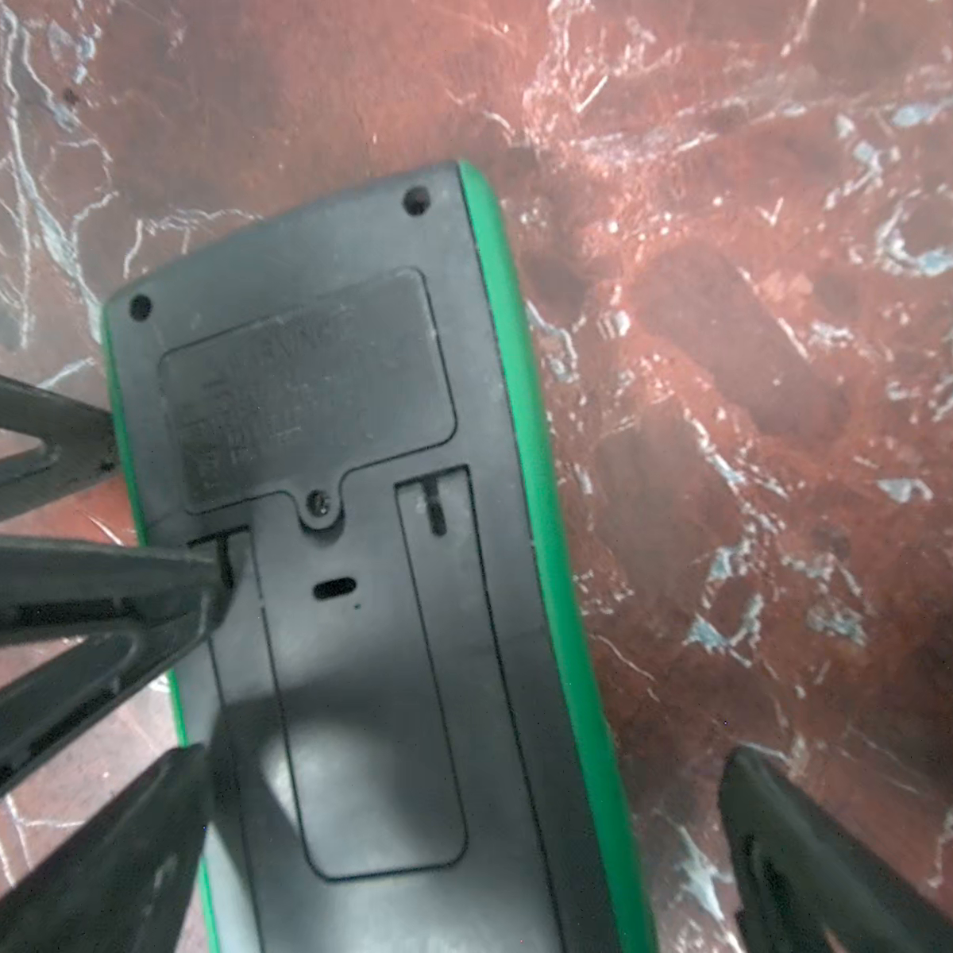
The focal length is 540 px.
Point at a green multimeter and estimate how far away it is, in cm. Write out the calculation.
Pixel: (367, 495)
Endpoints: (218, 627), (563, 554)
Span in pixels = √((563 - 218)² + (627 - 554)²) = 353 px
True span ≈ 6.5 cm
Depth = focal length × true span / span in pixels = 540 × 6.5 / 353 = 9.9 cm
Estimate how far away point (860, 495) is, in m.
0.114
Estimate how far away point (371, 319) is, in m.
0.098
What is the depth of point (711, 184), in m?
0.119
